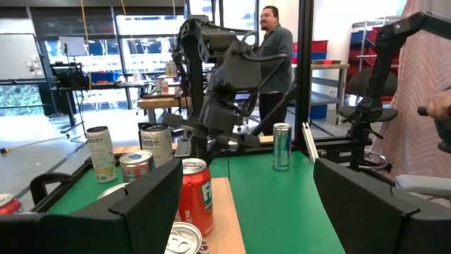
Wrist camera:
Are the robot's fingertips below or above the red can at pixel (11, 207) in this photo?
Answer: above
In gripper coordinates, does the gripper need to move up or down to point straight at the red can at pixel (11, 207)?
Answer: down
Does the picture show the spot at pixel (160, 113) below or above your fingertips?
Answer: above
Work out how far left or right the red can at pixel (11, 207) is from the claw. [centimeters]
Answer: left: 35.6 centimeters
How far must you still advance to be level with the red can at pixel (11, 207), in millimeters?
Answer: 198 millimeters
